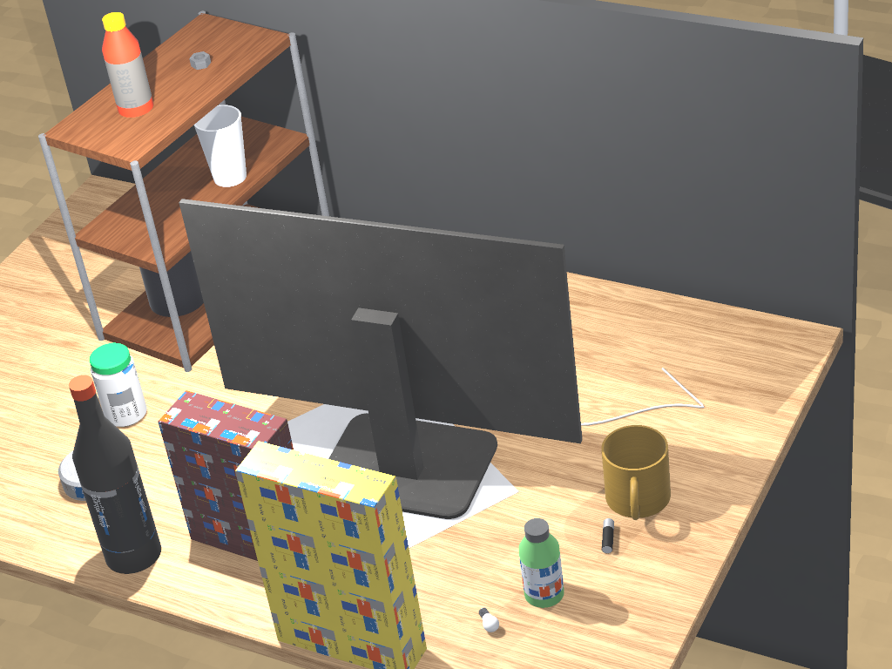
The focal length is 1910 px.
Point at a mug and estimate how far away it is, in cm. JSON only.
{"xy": [636, 471], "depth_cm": 244.3}
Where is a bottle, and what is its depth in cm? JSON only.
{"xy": [541, 565], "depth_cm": 234.5}
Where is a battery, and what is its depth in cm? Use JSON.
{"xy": [607, 536], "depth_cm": 245.6}
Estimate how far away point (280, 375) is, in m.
2.585
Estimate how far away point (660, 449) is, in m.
2.504
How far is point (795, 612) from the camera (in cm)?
318.1
